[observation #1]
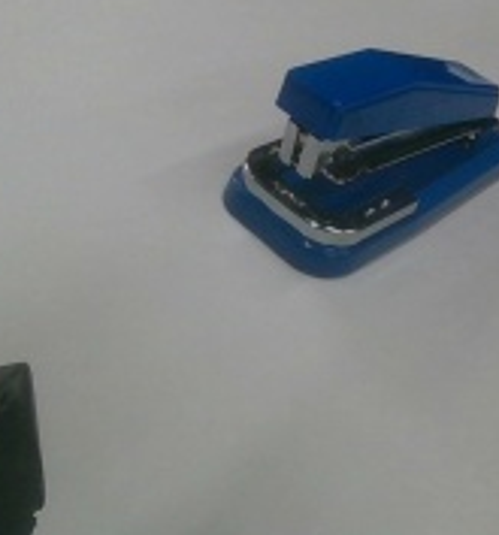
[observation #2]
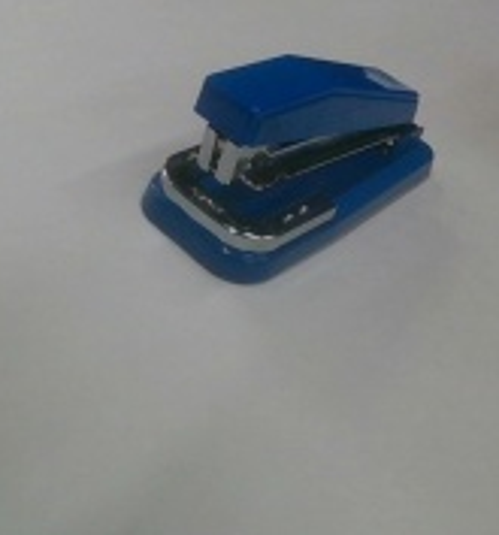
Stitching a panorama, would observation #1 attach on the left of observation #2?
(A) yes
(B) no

A

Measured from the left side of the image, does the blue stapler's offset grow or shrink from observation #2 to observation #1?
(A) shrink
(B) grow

B

